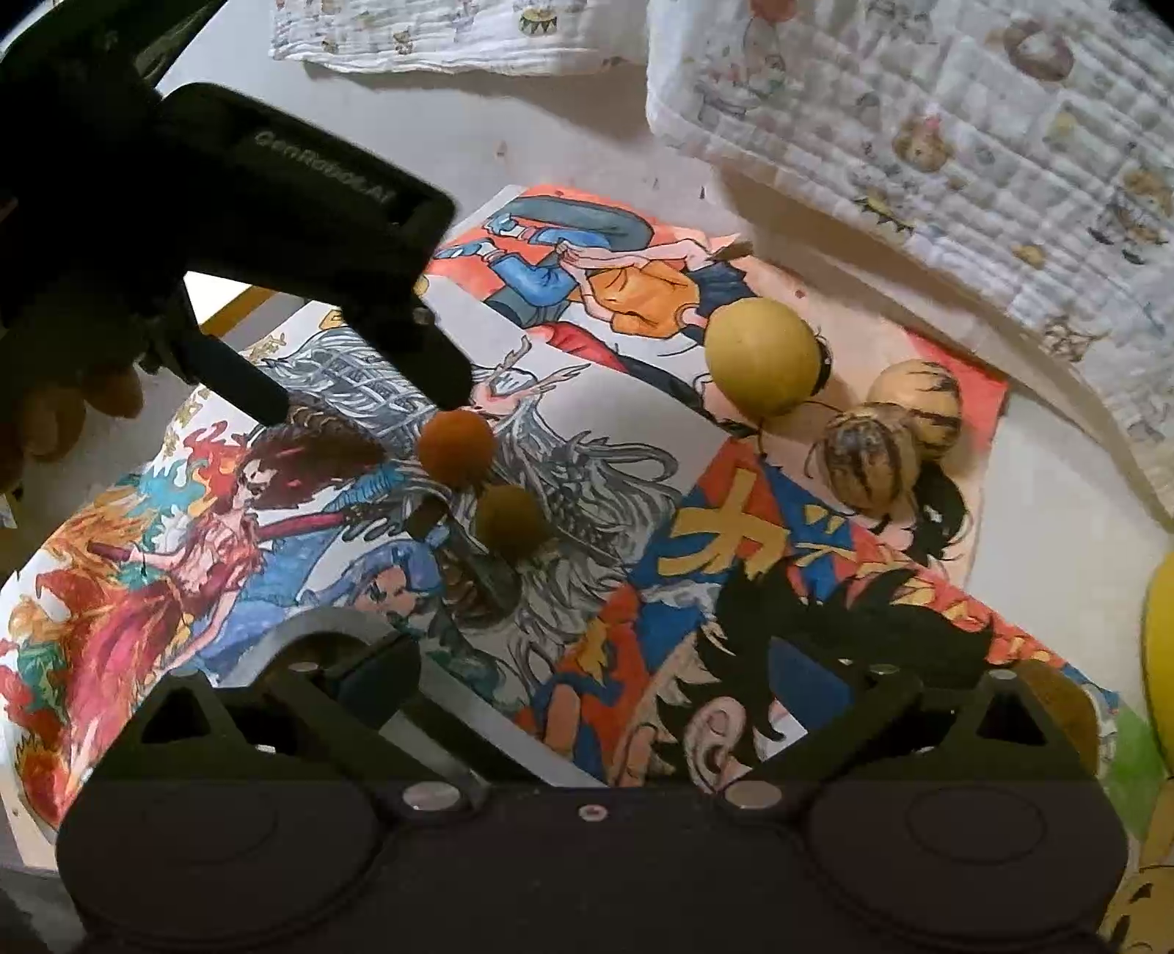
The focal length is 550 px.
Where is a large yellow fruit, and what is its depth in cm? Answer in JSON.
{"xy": [764, 357], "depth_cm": 23.4}
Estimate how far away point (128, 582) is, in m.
0.20
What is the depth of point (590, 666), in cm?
19.4
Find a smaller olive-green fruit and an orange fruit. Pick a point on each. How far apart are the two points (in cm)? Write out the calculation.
Smaller olive-green fruit: pixel (512, 523), depth: about 20.5 cm
Orange fruit: pixel (457, 448), depth: about 22.1 cm
Gap in the image plane: about 4.0 cm
Depth gap = 22.1 - 20.5 = 1.6 cm
Distance = sqrt(gap in the image plane^2 + depth gap^2) = sqrt(4.0^2 + 1.6^2) = 4.3 cm
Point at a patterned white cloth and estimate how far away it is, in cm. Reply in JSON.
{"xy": [954, 147], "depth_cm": 18.1}
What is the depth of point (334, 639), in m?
0.18
